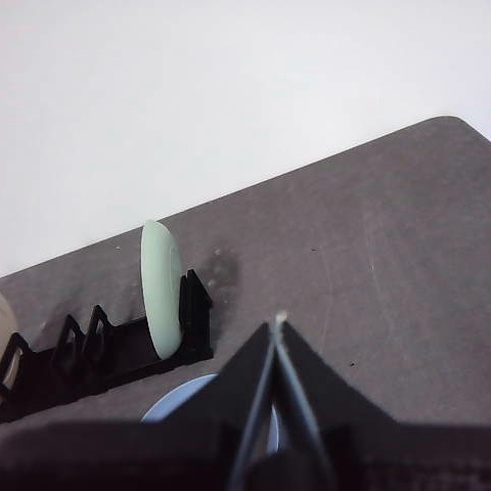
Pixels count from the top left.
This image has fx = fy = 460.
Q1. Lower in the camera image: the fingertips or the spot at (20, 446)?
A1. the spot at (20, 446)

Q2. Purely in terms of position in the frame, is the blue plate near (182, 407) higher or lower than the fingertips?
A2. lower

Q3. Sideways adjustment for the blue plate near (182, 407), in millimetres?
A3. 17 mm to the left

